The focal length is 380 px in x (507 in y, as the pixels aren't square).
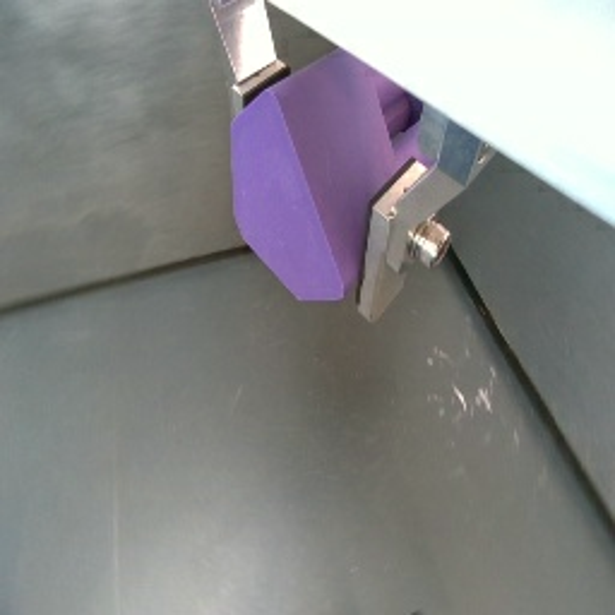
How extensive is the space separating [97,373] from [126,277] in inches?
2.30

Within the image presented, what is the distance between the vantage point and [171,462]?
215 millimetres

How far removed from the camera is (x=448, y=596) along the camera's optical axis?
0.602ft

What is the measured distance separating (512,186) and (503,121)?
0.781 feet

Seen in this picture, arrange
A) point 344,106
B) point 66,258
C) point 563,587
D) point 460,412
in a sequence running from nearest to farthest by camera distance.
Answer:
point 344,106 < point 563,587 < point 460,412 < point 66,258

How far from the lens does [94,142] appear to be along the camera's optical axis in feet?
0.843

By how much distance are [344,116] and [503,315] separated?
18.5cm

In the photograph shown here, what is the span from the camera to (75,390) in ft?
0.775

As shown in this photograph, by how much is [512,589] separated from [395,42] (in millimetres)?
204

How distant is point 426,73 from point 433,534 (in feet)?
0.607

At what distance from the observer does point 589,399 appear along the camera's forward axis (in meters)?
0.208

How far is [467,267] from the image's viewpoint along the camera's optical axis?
27.2cm

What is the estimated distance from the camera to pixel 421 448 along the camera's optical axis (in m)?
0.220

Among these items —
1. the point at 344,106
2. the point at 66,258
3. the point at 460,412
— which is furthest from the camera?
the point at 66,258

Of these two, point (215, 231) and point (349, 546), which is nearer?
point (349, 546)

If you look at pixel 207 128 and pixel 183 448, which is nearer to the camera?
pixel 183 448

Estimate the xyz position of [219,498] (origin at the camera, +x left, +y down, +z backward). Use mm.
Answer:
(44, 79, -205)

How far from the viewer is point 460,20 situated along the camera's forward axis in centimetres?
6.2

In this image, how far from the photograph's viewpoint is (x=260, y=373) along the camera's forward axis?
243mm

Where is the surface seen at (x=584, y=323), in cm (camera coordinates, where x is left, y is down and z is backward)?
(-16.6, 0.7, -21.7)

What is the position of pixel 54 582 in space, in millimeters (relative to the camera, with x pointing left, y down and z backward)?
(123, 103, -185)

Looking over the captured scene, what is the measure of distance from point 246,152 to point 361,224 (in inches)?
1.71

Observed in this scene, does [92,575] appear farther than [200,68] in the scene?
No
